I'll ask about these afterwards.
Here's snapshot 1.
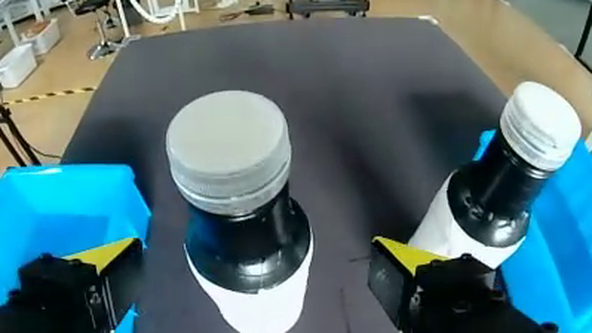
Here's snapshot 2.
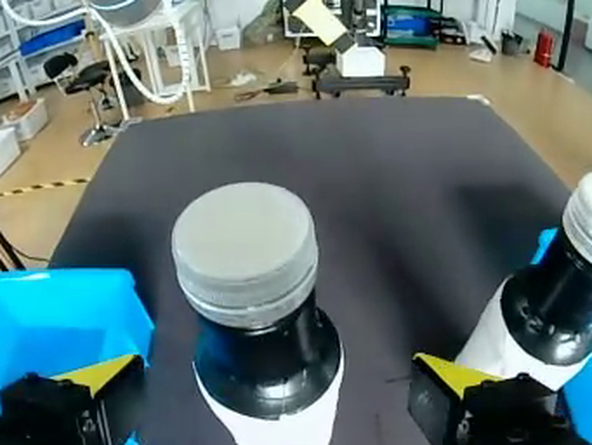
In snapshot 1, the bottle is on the right.
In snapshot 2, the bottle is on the right.
